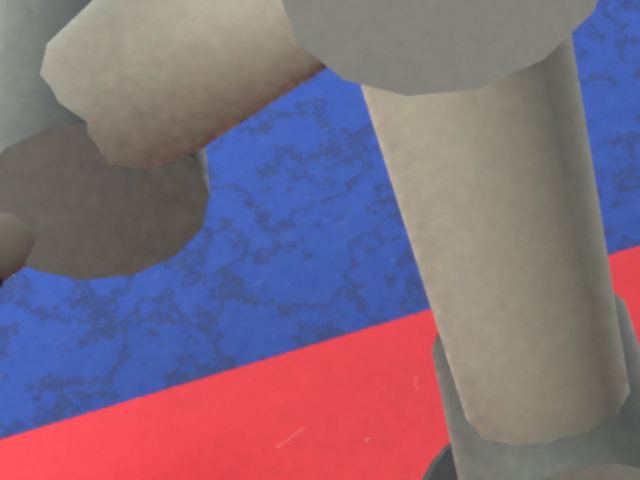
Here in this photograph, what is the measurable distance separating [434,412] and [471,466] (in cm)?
17.2

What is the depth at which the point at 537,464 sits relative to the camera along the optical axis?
632 millimetres

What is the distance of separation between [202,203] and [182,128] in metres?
0.069

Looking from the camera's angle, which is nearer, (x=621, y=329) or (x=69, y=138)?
(x=69, y=138)

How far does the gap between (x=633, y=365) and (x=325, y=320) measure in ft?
4.289

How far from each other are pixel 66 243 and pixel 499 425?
19.5 centimetres

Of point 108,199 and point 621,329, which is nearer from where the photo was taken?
point 108,199

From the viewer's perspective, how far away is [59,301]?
2013mm

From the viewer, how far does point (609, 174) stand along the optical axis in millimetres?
2126

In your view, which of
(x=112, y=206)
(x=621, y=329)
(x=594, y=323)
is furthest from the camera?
(x=621, y=329)

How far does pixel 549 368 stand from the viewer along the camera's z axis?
0.597 m

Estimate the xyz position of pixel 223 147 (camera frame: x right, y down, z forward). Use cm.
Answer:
(-13.7, -13.1, 218.8)

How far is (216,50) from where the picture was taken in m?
0.517

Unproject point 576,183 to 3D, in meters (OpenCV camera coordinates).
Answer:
(0.089, -0.020, 0.535)

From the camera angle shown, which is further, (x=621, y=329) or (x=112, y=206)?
(x=621, y=329)

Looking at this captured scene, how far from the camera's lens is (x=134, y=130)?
583mm

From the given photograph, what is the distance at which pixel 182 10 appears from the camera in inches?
20.29

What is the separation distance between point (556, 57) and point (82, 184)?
217 millimetres

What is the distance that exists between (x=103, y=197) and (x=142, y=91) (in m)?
0.082

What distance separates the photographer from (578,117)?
523 mm

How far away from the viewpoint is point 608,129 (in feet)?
7.162

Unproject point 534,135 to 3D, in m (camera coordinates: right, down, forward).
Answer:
(0.070, -0.034, 0.503)

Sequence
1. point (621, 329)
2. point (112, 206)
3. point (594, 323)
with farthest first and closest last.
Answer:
point (621, 329), point (112, 206), point (594, 323)
